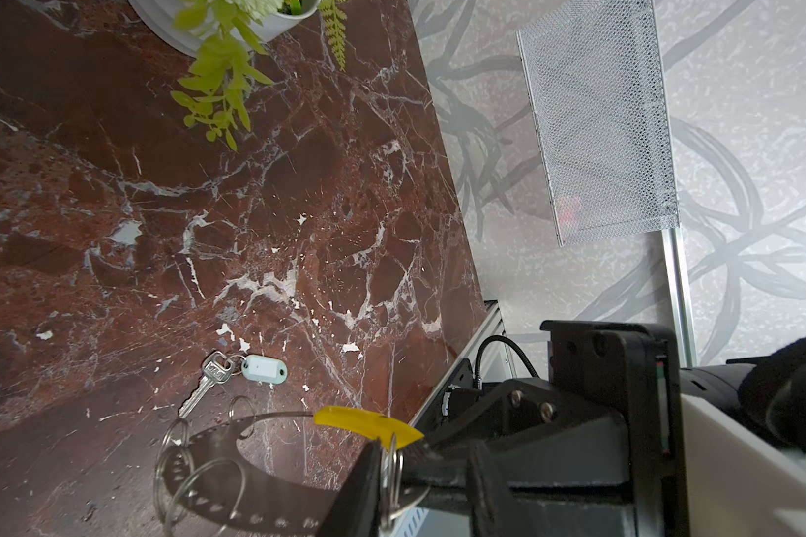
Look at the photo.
Question: Is the white tag located at a straight-line distance greater than 100 mm from the gripper's fingertips? True or false?
Answer: True.

Question: Is the white flower pot at pixel (156, 7) within 500 mm of the gripper fingertips along a straight line? True or false?
Answer: True.

